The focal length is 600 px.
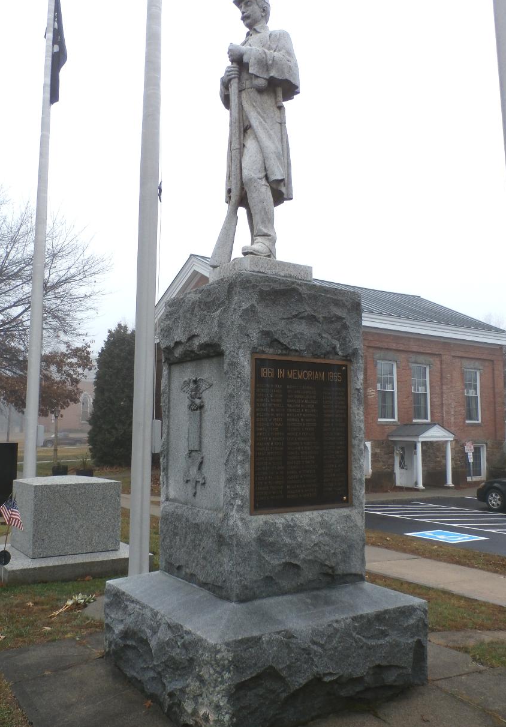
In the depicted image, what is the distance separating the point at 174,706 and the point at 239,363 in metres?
2.14

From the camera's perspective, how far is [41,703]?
3.80 metres

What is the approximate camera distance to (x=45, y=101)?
43.1 feet

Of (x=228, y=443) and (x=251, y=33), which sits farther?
(x=251, y=33)

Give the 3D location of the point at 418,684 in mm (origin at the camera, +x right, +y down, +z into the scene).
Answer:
(1130, 2183, 4076)

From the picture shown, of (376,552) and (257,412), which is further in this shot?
(376,552)

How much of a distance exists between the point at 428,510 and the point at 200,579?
588 inches

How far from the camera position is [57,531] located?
762cm

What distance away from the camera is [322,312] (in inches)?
173

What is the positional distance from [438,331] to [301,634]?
75.5 ft

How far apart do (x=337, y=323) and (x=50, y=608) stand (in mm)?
4282

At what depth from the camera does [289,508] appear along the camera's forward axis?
13.5 feet

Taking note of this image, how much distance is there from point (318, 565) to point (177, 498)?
4.04 ft

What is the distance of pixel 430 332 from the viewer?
24.9 m

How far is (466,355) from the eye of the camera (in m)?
26.4

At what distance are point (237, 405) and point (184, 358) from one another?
904 millimetres

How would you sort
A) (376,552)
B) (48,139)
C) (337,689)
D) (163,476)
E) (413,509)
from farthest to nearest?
(413,509) → (48,139) → (376,552) → (163,476) → (337,689)

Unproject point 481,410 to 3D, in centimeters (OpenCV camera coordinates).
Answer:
(1022, 212, 2673)

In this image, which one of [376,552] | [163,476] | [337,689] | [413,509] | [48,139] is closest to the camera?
[337,689]

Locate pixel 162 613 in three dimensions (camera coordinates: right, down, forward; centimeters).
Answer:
(-59, 163, 387)

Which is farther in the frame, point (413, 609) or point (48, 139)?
point (48, 139)

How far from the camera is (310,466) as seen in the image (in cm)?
429

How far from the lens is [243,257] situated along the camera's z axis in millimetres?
4363
